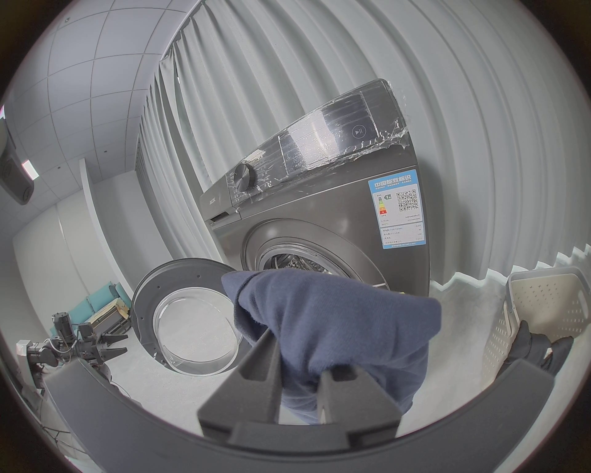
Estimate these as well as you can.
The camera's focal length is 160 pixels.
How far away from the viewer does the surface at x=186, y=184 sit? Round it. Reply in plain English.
Around 125 centimeters.
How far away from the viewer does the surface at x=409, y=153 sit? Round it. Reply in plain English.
Around 16 centimeters.
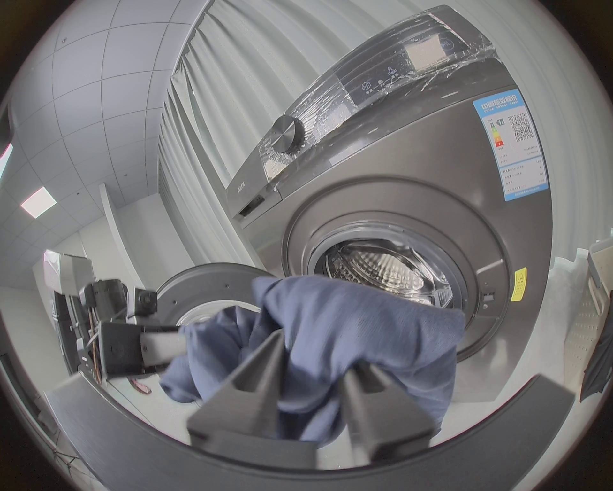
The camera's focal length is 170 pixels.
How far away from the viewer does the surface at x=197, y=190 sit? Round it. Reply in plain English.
Around 143 centimeters.
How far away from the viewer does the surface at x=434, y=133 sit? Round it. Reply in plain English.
Around 13 centimeters.
